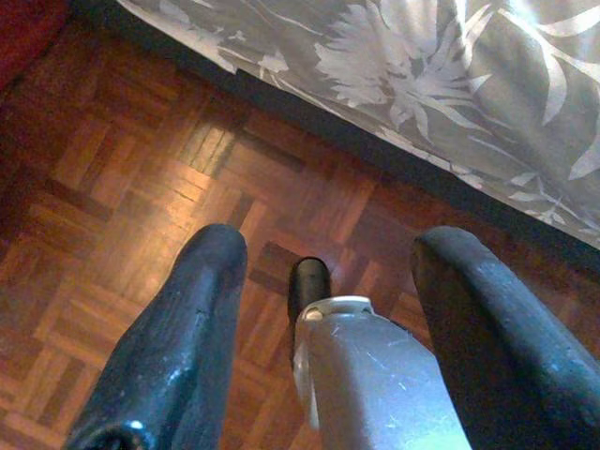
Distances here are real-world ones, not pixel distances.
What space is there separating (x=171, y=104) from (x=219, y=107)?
0.269 ft

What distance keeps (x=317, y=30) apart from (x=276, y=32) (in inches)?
2.04

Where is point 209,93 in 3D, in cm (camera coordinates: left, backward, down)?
(15.2, -64.0, -22.1)

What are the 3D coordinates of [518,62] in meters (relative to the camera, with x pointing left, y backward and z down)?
(-0.158, -0.266, -0.115)

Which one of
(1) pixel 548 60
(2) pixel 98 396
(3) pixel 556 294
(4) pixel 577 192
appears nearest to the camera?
(2) pixel 98 396

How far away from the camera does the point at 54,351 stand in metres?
0.627

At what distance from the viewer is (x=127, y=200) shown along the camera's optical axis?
0.632 meters

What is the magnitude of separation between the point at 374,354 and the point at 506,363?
0.128 meters

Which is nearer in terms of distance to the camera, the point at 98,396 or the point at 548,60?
the point at 98,396

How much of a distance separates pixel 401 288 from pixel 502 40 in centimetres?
47.2

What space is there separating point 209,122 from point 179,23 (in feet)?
0.742

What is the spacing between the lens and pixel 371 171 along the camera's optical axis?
66.2 cm

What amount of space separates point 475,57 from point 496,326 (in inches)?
10.57

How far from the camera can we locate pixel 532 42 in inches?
10.03

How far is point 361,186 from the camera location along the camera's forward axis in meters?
0.661

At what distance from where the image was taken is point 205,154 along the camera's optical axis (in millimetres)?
641

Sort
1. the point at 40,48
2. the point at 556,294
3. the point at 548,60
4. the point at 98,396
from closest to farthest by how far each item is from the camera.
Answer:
1. the point at 98,396
2. the point at 548,60
3. the point at 40,48
4. the point at 556,294

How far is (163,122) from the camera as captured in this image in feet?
2.091

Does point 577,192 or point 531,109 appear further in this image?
point 577,192

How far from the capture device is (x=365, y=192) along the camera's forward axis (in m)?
0.662

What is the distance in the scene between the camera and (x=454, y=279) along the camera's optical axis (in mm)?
79

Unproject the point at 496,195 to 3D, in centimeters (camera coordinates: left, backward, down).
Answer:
(-24.9, -47.0, -3.5)

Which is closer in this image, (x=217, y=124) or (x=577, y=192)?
(x=577, y=192)
